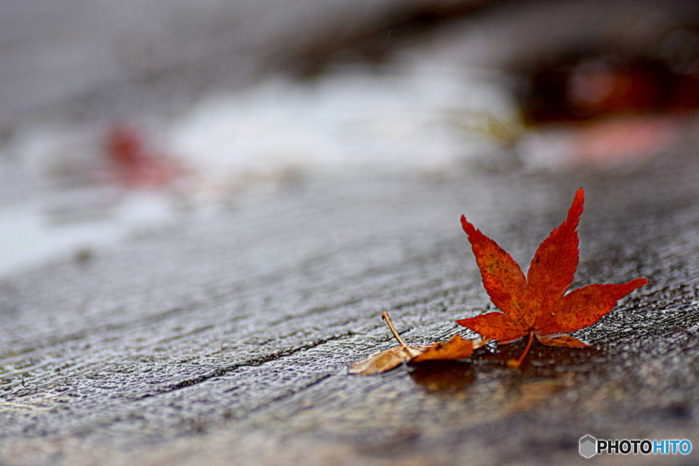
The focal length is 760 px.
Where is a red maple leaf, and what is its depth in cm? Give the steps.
Pixel: (540, 288)
Edge pixels: (457, 321), (646, 282)
Span in the image = √((646 − 457)² + (321 − 282)²) = 193 px
Actual span ≈ 4.6 cm
Distance from the camera = focal length × actual span ÷ span in the image = 760 × 4.6 ÷ 193 = 18.1 cm
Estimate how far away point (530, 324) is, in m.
0.181
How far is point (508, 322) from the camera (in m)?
0.181
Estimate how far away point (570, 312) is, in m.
0.180
